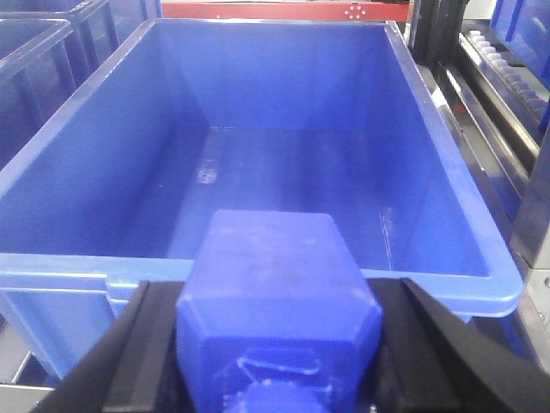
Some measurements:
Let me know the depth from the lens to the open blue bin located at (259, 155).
633 millimeters
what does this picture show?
A wrist-camera view of a gripper with a blue object between its fingers, in front of an open blue bin.
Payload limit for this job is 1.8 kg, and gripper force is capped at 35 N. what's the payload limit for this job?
The payload limit is 1.8 kg.
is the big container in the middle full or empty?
Looks empty.
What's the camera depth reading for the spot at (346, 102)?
659 millimeters
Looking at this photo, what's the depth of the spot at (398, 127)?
478 millimeters
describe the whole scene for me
A large open blue bin sits in the middle with nothing obvious inside, and part of another blue bin shows at the left. A blurry blue object is close to the camera at the bottom, between dark gripper fingers. Metal framing and what looks like a row of rollers run along the right side.
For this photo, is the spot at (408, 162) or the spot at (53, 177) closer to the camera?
the spot at (53, 177)
